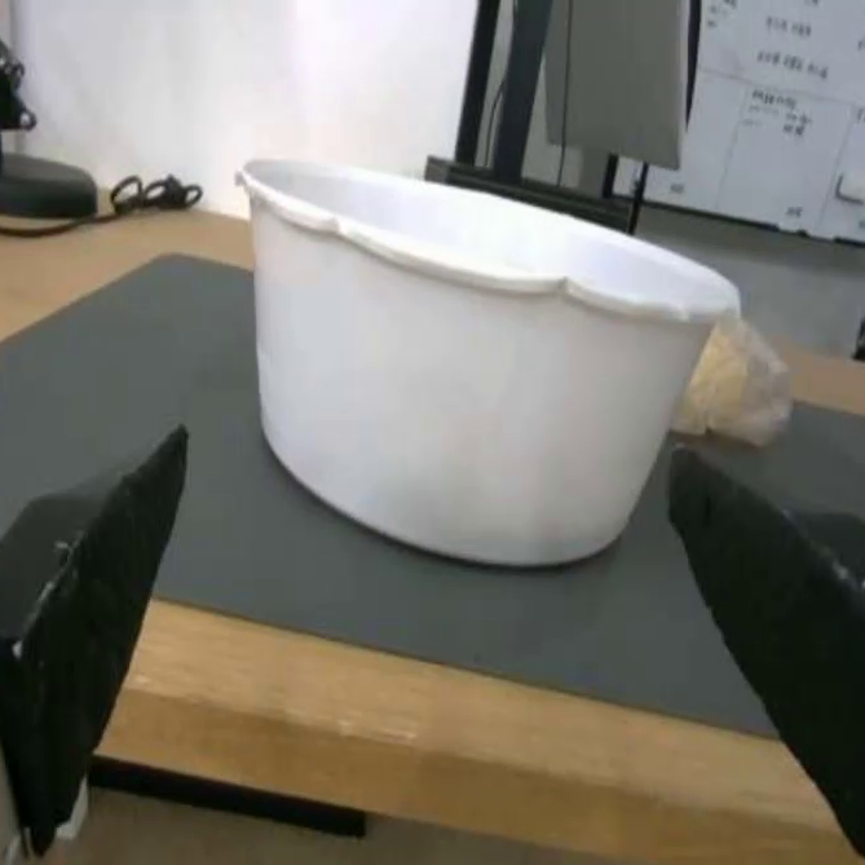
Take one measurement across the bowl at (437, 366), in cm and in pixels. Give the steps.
Real size ≈ 17.6 cm
Endpoints: (255, 314), (667, 432)
Apparent size = sqrt((667 - 255)^2 + (432 - 314)^2) = 429 px
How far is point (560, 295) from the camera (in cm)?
20.5
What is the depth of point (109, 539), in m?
0.096
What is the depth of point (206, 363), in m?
0.381
